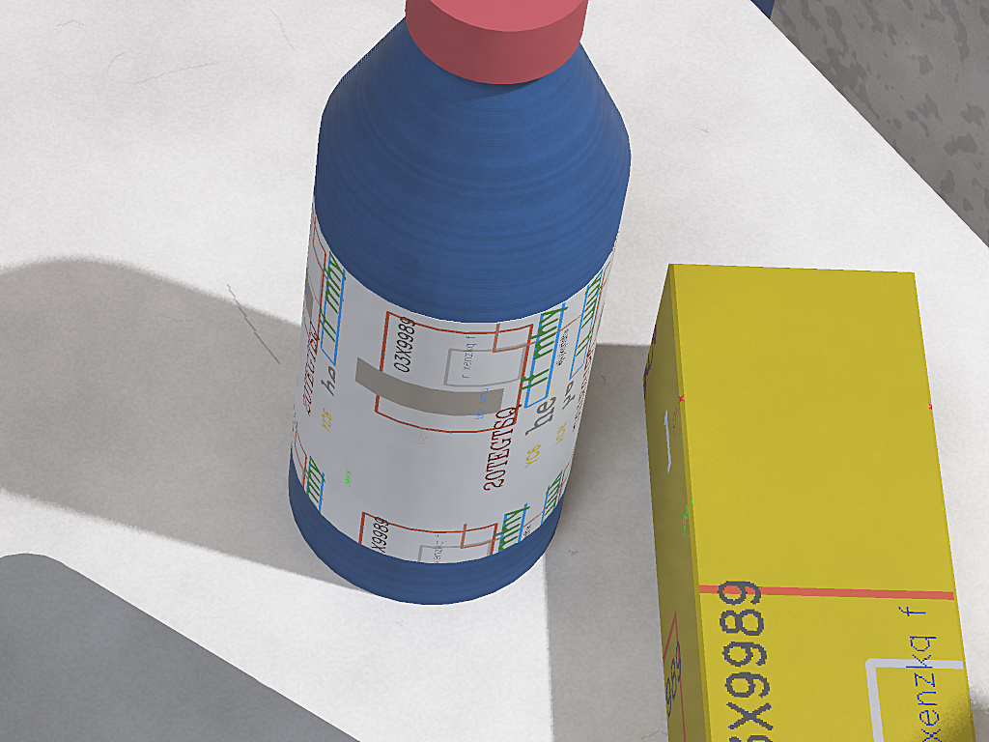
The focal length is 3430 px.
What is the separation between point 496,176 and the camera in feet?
1.888

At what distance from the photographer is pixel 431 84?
571 mm

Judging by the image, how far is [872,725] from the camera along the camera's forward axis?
0.615 metres

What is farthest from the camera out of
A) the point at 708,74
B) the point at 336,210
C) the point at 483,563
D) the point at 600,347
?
the point at 708,74

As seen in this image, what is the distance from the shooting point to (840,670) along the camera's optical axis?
2.038 ft

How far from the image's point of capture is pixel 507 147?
22.57 inches

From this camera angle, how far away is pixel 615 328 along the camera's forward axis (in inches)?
28.09

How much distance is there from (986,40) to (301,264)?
400mm

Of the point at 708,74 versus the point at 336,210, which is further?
the point at 708,74

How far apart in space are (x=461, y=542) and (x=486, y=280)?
8.1 cm

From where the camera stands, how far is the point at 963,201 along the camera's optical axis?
1107mm

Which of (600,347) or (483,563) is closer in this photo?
(483,563)

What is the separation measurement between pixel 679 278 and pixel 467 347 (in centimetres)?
8.2

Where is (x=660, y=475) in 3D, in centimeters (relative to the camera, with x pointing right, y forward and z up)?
(3.3, 67.7, -2.1)

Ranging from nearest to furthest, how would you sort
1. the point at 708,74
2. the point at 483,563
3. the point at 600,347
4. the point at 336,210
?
the point at 336,210 < the point at 483,563 < the point at 600,347 < the point at 708,74

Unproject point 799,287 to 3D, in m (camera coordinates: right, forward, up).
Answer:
(0.060, 0.673, 0.016)

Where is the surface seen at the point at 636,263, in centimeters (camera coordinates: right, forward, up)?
(3.0, 72.4, 2.3)

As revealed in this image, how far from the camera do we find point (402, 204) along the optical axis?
0.581 meters

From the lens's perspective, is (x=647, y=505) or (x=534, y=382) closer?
(x=534, y=382)

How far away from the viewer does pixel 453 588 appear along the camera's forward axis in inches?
26.19

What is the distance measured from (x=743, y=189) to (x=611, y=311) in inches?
1.80

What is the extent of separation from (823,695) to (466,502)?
0.076m

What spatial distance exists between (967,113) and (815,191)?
13.94 inches
